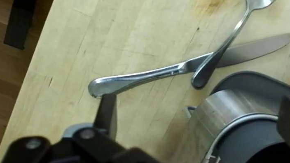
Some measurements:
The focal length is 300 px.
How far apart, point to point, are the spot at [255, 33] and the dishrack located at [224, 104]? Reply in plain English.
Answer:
Taking depth into account, the spot at [255, 33] and the dishrack located at [224, 104] are 0.118 m apart.
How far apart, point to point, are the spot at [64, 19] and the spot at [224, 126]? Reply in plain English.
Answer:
Taking depth into account, the spot at [64, 19] and the spot at [224, 126] are 0.203 m apart.
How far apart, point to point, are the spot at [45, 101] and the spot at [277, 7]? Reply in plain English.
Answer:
Taking depth into account, the spot at [45, 101] and the spot at [277, 7] are 0.294 m apart.
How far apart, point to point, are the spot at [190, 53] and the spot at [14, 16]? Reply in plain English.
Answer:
Taking depth into account, the spot at [190, 53] and the spot at [14, 16] are 0.967 m apart.
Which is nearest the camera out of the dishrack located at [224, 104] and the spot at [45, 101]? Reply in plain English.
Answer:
In the depth comparison of the dishrack located at [224, 104] and the spot at [45, 101], the closer one is the dishrack located at [224, 104].
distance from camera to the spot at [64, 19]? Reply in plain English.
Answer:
In this image, the depth of the spot at [64, 19] is roughly 0.331 m.
